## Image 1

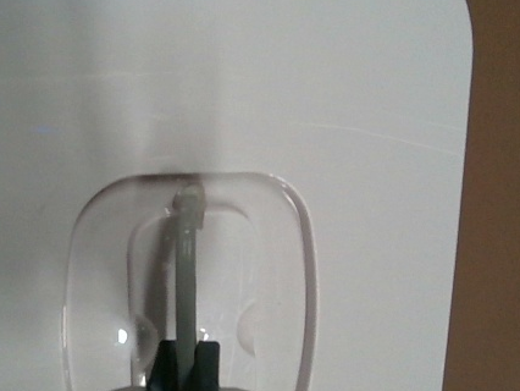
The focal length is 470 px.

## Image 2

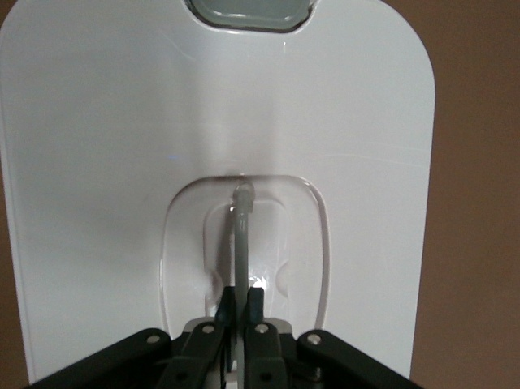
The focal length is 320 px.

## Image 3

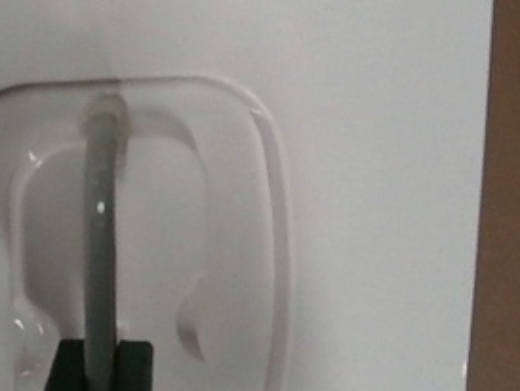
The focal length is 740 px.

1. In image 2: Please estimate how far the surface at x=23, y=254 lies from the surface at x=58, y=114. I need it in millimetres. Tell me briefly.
About 74 mm apart.
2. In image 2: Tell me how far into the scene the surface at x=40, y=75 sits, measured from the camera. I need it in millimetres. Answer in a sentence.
The depth is 142 mm.
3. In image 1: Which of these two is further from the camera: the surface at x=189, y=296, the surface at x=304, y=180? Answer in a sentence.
The surface at x=304, y=180 is deeper.
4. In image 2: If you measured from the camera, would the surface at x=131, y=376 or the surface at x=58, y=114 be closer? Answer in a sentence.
The surface at x=131, y=376 is closer to the camera.
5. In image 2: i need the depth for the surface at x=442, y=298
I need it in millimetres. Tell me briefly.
Close to 403 mm.
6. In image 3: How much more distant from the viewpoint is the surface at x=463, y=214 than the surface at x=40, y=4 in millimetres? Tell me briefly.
Close to 62 mm.
